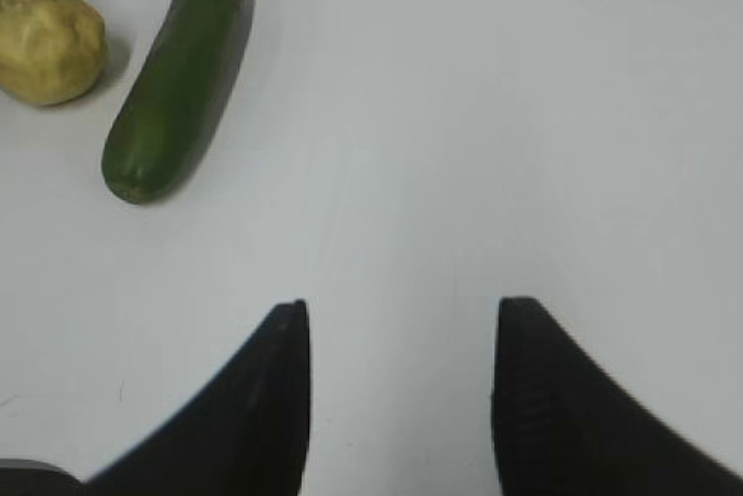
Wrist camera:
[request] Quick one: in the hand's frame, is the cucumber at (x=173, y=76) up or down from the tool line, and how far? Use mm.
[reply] Down 33 millimeters.
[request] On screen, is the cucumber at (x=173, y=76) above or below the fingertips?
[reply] Above.
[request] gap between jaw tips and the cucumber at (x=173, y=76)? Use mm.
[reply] Approximately 313 millimeters.
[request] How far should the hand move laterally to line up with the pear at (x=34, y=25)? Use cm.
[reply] Left 18.5 centimeters.
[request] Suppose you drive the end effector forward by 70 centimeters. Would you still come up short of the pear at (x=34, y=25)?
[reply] No.
